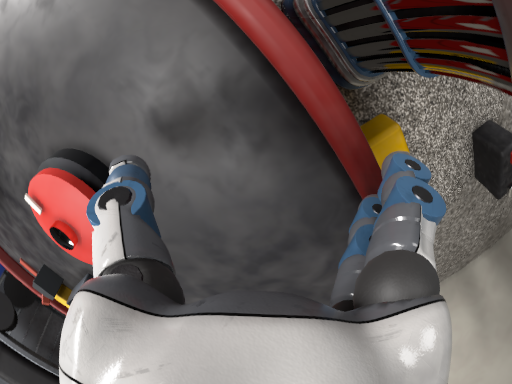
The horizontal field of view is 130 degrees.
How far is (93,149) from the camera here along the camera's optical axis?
0.143 meters

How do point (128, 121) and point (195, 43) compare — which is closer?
point (195, 43)

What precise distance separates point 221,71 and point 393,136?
2.988 ft

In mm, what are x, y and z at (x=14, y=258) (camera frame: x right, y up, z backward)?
(-555, -153, -283)

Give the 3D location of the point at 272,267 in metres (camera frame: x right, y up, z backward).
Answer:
(0.017, -0.077, -0.220)

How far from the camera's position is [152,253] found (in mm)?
62

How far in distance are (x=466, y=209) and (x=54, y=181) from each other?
219.8 centimetres

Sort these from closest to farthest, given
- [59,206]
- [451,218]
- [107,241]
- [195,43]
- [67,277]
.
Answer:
[107,241] → [195,43] → [59,206] → [67,277] → [451,218]

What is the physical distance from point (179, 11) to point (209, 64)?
3.9 centimetres

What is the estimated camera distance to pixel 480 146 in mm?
849

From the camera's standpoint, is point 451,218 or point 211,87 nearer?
point 211,87

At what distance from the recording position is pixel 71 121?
0.128 metres

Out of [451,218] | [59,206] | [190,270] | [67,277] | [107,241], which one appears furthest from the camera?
[451,218]

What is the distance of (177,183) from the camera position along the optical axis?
161 millimetres

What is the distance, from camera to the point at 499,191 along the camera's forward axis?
805 mm

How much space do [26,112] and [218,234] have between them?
8.59 inches

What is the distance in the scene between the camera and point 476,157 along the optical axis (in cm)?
94.4

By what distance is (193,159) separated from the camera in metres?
0.150

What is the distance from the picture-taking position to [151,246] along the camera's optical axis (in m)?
0.064

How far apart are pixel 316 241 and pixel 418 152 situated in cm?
121.1

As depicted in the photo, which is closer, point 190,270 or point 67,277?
point 190,270

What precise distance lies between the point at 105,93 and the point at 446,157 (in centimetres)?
156.1

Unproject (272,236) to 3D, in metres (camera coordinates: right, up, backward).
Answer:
(0.014, -0.039, -0.192)
